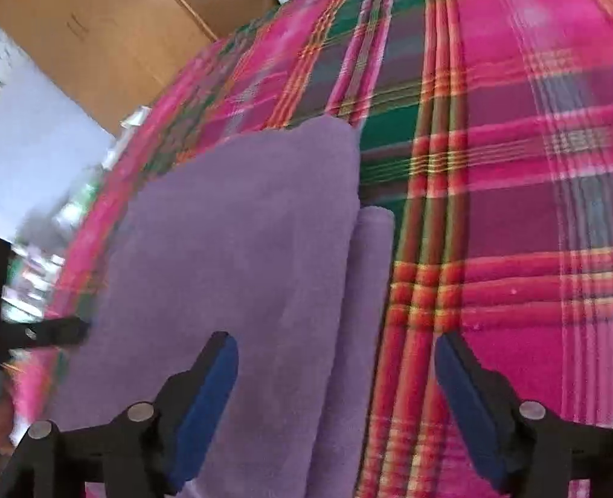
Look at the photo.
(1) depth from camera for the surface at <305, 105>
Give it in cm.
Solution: 28.6 centimetres.
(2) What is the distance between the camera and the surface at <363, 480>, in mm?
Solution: 115 millimetres.
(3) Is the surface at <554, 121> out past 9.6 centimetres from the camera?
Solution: Yes.
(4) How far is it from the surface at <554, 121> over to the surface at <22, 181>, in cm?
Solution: 166.9 centimetres.
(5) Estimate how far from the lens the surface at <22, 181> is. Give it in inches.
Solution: 46.2 inches.
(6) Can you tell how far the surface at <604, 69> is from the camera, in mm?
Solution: 136 millimetres.
